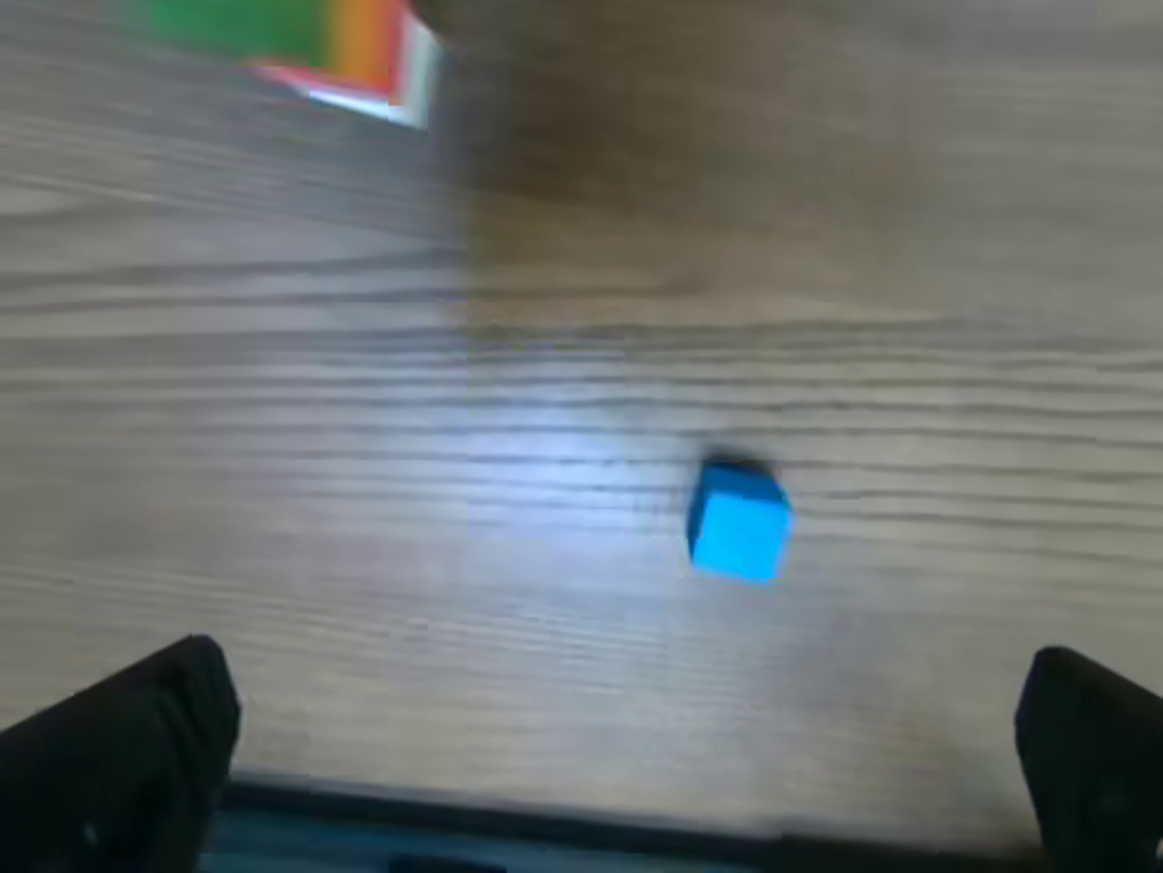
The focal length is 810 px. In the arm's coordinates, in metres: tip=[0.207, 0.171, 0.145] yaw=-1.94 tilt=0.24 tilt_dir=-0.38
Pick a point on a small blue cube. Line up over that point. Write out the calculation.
Small blue cube: at (736, 522)
Going straight down, the gripper lands at: (627, 407)
Error right in the image ≈ 0.033 m
Error up in the image ≈ -0.029 m
Image right, in the arm's axes = (cos(yaw), sin(yaw)) = (cos(-1.94), sin(-1.94)) = (-0.361, -0.933)
Image up, in the arm's axes = (-sin(yaw), cos(yaw)) = (0.933, -0.361)
Move = error right · image right + error up · image up = 0.033 · (-0.361, -0.933) + (-0.029) · (0.933, -0.361) = (-0.039, -0.020) m
Target = tip + move = (0.207, 0.171) + (-0.039, -0.020) = (0.168, 0.151) m
Distance to move = √((-0.039)² + (-0.020)²) = 0.044 m
Lined up already (within 0.02 m)? 0.044 ≥ 0.02, so no
